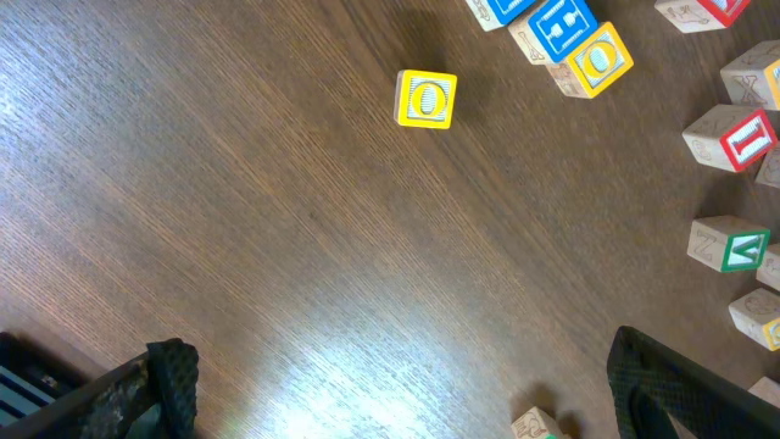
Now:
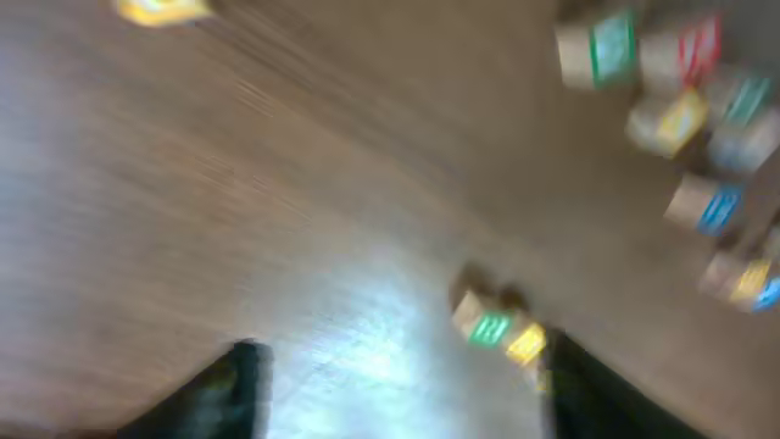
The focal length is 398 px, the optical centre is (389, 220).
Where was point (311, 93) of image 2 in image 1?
[477, 202]
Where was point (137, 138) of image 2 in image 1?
[332, 194]
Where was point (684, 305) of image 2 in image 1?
out of view
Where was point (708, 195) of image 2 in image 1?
out of view
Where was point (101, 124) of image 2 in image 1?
[312, 176]
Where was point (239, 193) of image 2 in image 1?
[386, 260]
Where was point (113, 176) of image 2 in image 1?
[300, 215]
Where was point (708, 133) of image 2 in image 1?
out of view
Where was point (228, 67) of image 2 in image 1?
[424, 164]
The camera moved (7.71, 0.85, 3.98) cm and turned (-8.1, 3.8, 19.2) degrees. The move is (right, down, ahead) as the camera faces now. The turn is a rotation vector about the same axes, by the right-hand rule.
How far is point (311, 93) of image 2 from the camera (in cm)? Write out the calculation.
Match in image 1: (477, 202)
Lens distortion: small
With the camera's turn undone = (477, 202) rotated by (8.1, -3.8, -19.2) degrees = (431, 122)
Shift in x = 431 - 311 = 120 px
Pixels from centre = 431 - 389 = 42 px
Depth = (focal length * move right - pixels from centre * move ahead) / shift = (398 * 7.71 - 42 * 3.98) / 120 = (3068.58 - 167.16) / 120 = 2901.42 / 120 = 24.2 cm
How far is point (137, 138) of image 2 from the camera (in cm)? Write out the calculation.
Match in image 1: (332, 194)
Lens distortion: small
With the camera's turn undone = (332, 194) rotated by (8.1, -3.8, -19.2) degrees = (289, 162)
Shift in x = 289 - 137 = 152 px
Pixels from centre = 289 - 389 = -100 px
Depth = (focal length * move right - pixels from centre * move ahead) / shift = (398 * 7.71 - (-100) * 3.98) / 152 = (3068.58 - (-398)) / 152 = 3466.58 / 152 = 22.8 cm
